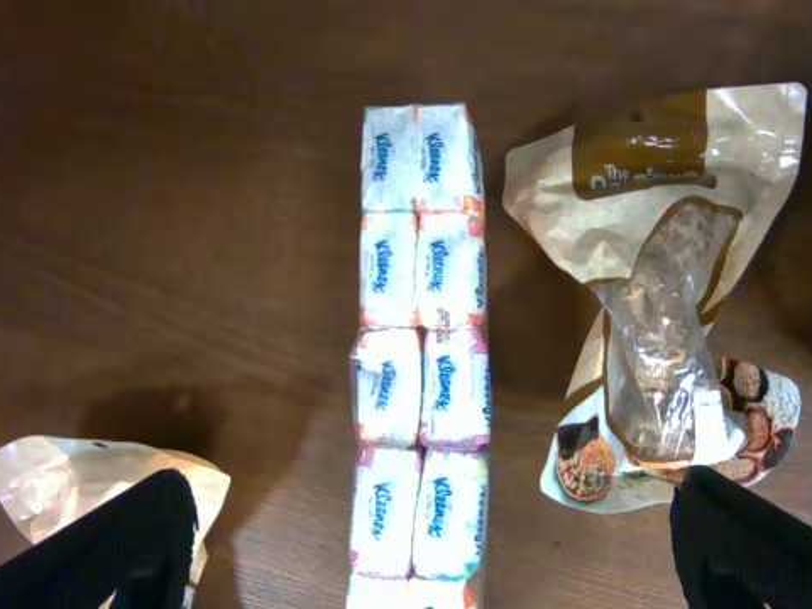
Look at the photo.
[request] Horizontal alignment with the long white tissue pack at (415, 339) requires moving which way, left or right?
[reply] left
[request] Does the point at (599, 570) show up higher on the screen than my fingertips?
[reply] no
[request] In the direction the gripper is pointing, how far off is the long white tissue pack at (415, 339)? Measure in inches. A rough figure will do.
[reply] 6
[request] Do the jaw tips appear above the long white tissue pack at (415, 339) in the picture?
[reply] no
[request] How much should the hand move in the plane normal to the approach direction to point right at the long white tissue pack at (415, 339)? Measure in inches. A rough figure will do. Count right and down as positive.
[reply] [-1, 2]
